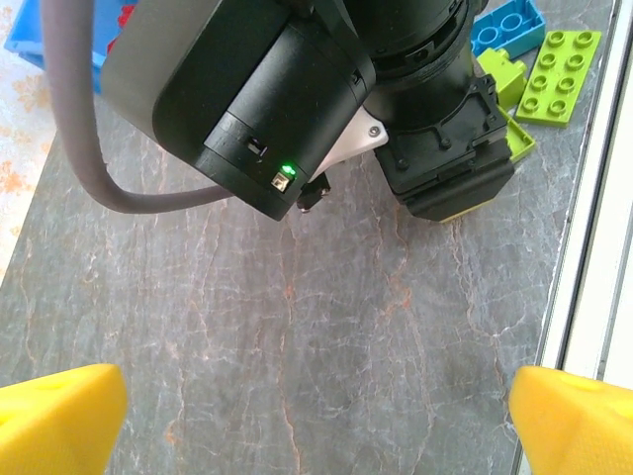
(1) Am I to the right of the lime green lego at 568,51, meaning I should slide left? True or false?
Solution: false
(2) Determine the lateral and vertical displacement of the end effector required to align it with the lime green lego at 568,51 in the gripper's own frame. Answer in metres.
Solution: The in-plane displacement from the gripper axis to the lime green lego at 568,51 amounts to 0.165 metres to the right and 0.072 metres up.
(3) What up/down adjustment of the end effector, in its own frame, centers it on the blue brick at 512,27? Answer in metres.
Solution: In the gripper frame, the vertical correction needed to align with the blue brick at 512,27 is 0.088 metres up.
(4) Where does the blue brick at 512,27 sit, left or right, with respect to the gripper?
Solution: Relative to the gripper, the blue brick at 512,27 is on the right.
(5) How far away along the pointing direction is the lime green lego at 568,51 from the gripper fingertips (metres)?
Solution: Along the tool axis, the lime green lego at 568,51 sits beyond the tool tip by 0.217 metres.
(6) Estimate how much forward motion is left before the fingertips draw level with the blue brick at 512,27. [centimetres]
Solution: Along the tool axis, the blue brick at 512,27 sits beyond the tool tip by 24.6 centimetres.
